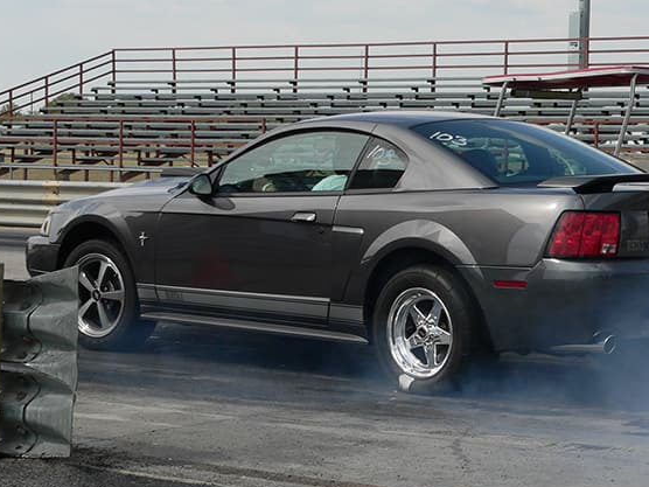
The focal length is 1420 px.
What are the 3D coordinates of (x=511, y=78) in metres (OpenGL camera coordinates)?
(2.00, 1.76, -15.16)

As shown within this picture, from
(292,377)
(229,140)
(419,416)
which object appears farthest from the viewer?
(229,140)

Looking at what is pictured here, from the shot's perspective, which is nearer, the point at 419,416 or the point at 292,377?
the point at 419,416

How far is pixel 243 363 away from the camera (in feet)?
28.1

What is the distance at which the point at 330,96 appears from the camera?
112 ft

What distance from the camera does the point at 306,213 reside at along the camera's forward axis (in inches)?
314

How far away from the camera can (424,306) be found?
748cm

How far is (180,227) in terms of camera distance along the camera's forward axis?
28.0 ft

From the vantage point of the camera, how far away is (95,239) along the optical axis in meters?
9.02

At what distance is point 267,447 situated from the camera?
6047 mm

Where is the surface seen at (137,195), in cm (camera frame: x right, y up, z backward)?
(-116, 30, -891)

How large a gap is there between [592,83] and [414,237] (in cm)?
917

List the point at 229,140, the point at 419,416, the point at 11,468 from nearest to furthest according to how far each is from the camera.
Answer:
the point at 11,468, the point at 419,416, the point at 229,140

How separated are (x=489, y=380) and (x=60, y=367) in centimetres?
280

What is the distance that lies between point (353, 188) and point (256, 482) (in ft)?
9.26

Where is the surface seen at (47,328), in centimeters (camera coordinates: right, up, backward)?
(-111, -34, -574)

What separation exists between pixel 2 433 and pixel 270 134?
313 cm

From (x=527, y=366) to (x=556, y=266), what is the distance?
1524 millimetres

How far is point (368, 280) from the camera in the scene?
765cm

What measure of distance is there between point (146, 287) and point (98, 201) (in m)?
0.73

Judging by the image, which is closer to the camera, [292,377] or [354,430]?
[354,430]

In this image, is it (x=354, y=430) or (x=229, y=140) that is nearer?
(x=354, y=430)

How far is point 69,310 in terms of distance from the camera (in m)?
5.74
